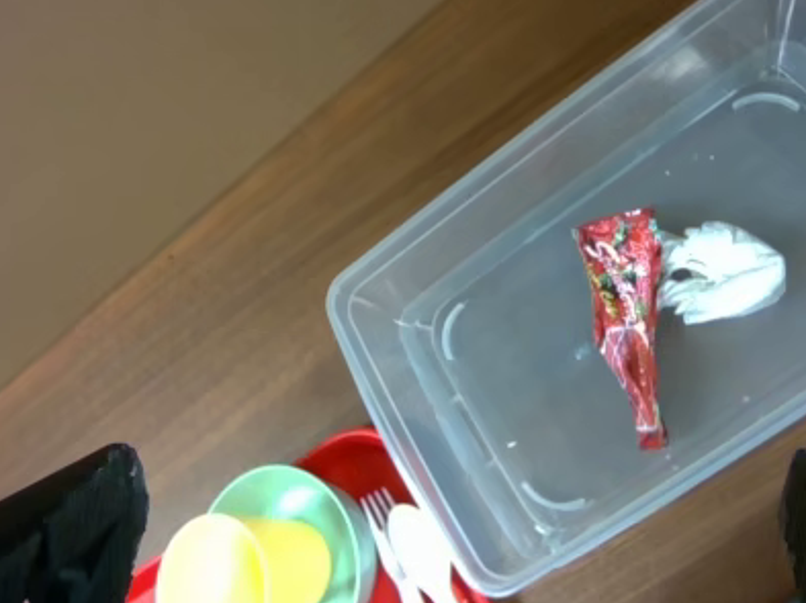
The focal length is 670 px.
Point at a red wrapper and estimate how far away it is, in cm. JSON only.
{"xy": [620, 248], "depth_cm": 38.2}
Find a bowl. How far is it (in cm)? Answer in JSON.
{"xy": [275, 493], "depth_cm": 41.3}
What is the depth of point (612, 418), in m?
0.394
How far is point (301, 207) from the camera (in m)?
0.524
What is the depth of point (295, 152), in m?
0.542
